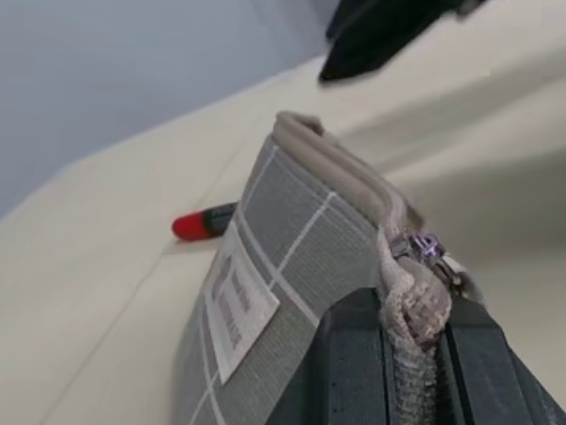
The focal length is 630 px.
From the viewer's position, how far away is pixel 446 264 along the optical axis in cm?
9.2

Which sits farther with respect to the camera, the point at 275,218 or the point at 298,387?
the point at 275,218

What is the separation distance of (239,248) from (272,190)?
2.4 cm

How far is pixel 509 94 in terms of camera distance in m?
0.38

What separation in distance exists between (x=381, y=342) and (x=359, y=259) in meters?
0.05

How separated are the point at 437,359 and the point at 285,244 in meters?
0.09

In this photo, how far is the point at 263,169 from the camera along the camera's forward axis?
18.9 centimetres

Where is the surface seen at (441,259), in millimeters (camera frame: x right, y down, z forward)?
(24, 7, 92)

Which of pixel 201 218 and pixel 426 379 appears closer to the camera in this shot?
pixel 426 379

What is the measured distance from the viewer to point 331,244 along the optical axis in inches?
5.42

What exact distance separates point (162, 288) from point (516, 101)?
0.23 meters

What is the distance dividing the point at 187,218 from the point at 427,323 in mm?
351

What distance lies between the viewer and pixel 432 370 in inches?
2.84

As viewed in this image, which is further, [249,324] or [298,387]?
[249,324]

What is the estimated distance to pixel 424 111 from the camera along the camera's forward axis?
0.42 meters

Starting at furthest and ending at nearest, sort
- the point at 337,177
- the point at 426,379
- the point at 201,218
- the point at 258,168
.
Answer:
the point at 201,218
the point at 258,168
the point at 337,177
the point at 426,379

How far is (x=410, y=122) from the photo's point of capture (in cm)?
41.5

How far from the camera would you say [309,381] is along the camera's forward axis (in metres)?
0.07

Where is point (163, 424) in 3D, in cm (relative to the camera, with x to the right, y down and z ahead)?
(-4.8, 8.7, 25.5)

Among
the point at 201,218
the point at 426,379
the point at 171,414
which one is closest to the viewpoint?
the point at 426,379

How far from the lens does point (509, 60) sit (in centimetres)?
43.1

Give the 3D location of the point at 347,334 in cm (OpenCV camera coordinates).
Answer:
(0.8, 1.5, 7.4)
